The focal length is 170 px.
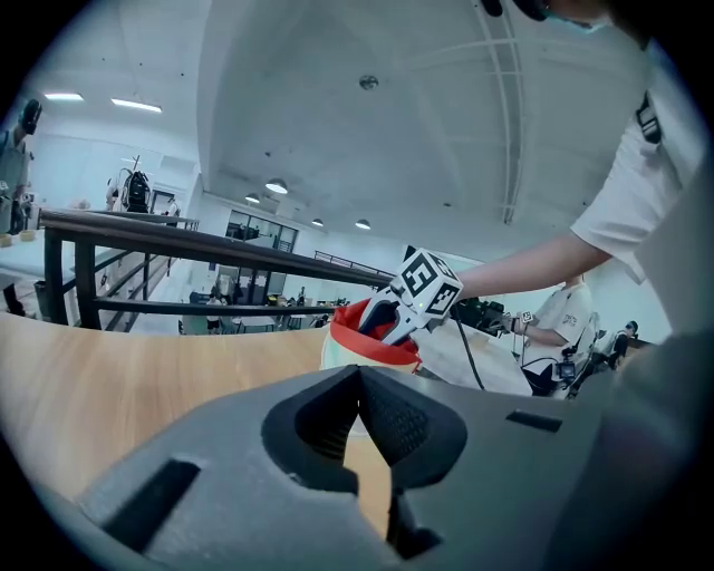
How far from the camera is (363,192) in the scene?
480.4cm

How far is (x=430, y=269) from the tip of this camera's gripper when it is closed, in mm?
164

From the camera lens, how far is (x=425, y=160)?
9.278ft

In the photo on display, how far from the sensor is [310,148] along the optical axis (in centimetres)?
315.1

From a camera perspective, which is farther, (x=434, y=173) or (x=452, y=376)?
(x=434, y=173)

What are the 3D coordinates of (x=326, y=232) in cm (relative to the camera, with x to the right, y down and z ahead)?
(-136.6, -218.7, 715.3)

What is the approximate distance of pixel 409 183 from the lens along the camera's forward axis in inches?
149.17

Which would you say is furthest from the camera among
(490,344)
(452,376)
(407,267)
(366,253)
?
(366,253)

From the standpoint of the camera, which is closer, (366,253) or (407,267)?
(407,267)

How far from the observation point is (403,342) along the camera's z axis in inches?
11.17

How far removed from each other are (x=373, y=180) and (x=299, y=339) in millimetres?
4577

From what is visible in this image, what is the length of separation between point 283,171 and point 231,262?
5265mm

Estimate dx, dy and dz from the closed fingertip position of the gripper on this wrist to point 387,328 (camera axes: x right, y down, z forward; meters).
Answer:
(0.055, 0.043, 0.232)

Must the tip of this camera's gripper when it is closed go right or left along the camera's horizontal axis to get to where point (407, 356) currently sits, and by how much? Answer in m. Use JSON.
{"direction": "right", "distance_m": 0.069}

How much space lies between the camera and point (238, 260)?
1.538 feet

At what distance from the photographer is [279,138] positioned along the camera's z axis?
2.835m

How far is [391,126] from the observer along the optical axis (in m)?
2.228

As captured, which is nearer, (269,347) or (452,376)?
(269,347)

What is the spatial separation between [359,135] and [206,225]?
5.925 meters

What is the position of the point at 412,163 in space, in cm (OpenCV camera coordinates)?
(115.8, -252.6, 304.9)

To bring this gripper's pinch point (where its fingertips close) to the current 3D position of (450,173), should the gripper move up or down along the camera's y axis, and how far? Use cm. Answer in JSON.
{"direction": "up", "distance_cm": 238.2}

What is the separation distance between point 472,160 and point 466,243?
8.692 ft

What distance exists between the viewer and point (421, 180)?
3.529m

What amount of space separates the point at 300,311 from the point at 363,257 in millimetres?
5825

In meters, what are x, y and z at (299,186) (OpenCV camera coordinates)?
(-1.969, -3.254, 5.124)

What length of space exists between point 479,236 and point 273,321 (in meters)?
6.940

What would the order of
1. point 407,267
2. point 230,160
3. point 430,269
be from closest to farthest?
point 430,269
point 407,267
point 230,160
